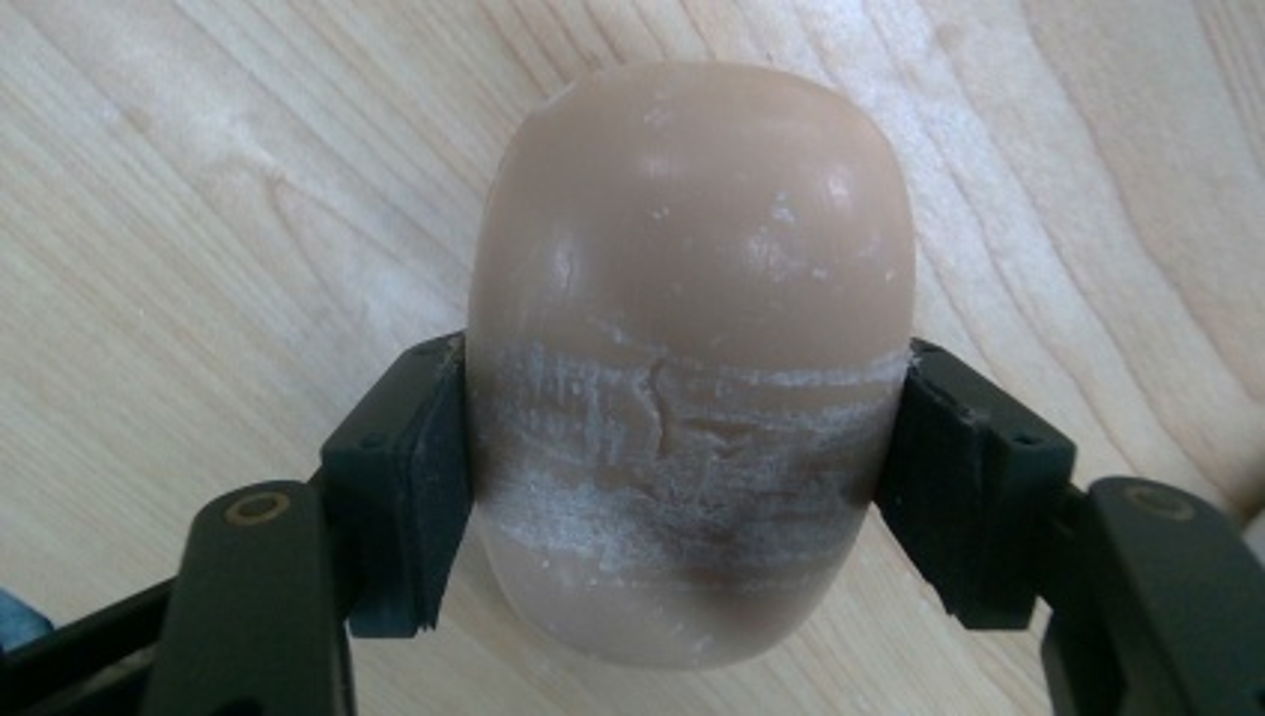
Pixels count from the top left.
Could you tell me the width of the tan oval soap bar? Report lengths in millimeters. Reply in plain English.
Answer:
56 mm or so.
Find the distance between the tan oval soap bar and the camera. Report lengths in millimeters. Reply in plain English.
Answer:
71 mm from the camera.
